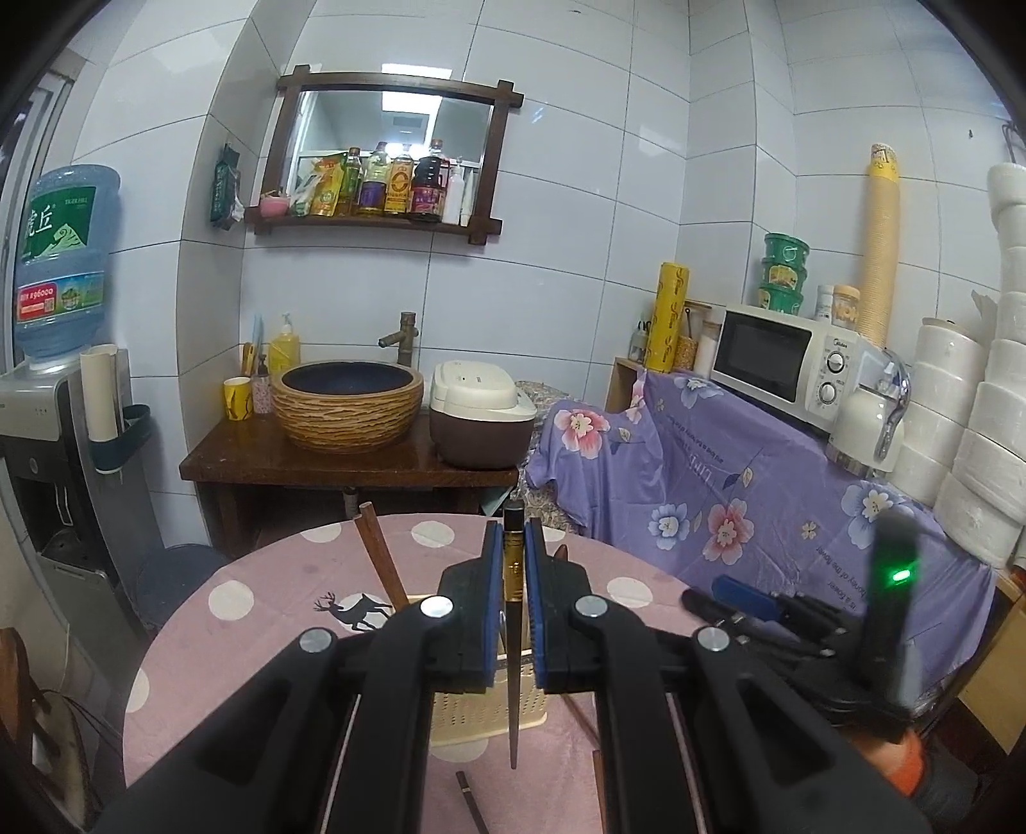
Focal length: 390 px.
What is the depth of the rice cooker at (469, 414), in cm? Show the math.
Real size ≈ 21.9 cm
Opposite edges: (429, 411), (533, 420)
Apparent size = sqrt((533 - 429)^2 + (420 - 411)^2) = 104 px
Distance = focal length * real size / apparent size = 390 * 21.9 / 104 = 82.1 cm
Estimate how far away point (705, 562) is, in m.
0.832
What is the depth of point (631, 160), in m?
1.119
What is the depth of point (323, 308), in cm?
103.5
